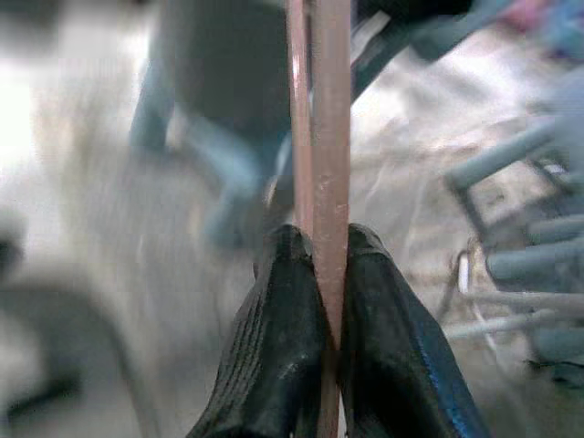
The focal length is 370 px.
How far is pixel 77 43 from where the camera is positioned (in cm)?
88.5

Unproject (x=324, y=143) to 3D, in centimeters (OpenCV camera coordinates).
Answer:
(0.6, -1.3, 6.9)

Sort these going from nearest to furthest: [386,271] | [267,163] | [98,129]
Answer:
[386,271]
[267,163]
[98,129]

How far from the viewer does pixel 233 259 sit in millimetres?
838

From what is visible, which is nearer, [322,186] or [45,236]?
[322,186]

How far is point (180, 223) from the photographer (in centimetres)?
82.4

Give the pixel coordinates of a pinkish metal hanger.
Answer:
(328, 138)

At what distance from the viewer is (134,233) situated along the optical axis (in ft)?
2.560

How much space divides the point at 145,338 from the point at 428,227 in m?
0.793

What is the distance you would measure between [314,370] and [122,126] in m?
0.918

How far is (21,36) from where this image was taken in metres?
0.847

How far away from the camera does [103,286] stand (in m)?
0.726

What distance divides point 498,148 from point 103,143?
0.983 meters

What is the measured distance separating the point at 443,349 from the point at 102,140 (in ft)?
2.970

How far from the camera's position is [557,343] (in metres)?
0.988

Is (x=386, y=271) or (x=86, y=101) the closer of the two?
(x=386, y=271)

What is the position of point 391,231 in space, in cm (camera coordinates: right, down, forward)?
(27.7, 4.5, 102.1)

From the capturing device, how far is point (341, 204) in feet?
0.230
